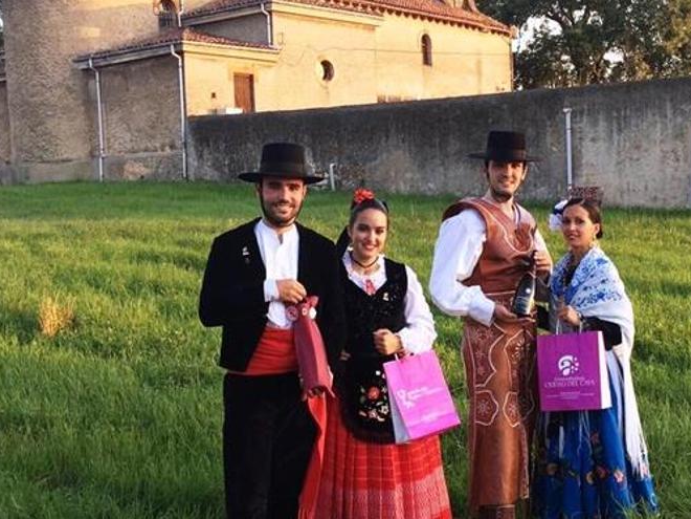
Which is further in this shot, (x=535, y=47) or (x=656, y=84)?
(x=535, y=47)

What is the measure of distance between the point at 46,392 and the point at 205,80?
21.3 meters

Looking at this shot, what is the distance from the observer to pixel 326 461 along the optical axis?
4078 mm

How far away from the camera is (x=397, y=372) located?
3982 millimetres

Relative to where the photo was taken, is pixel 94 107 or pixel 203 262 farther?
pixel 94 107

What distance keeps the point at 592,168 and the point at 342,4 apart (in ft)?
43.9

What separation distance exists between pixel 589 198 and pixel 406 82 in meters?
29.2

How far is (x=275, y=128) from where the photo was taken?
24444 millimetres

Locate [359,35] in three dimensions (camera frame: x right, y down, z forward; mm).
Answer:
(447, -7071, 30608)

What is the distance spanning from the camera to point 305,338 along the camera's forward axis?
3777 mm

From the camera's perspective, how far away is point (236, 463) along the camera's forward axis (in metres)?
3.89

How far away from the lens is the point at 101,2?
28428 millimetres

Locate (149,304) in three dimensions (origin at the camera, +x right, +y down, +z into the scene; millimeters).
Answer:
(-1751, 402, 8705)

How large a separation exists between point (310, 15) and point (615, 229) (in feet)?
54.2

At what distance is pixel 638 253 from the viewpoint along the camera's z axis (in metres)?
11.7

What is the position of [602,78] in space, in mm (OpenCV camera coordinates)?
(10541, -7429, 39521)

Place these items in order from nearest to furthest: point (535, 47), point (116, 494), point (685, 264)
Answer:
point (116, 494) < point (685, 264) < point (535, 47)

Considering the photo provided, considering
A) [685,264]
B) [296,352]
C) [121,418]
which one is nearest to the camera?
[296,352]

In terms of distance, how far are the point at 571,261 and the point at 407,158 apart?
17786mm

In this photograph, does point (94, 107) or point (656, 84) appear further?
point (94, 107)

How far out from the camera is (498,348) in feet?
13.9

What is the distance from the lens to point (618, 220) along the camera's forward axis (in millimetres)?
15586

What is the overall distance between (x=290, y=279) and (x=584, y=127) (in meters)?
16.2
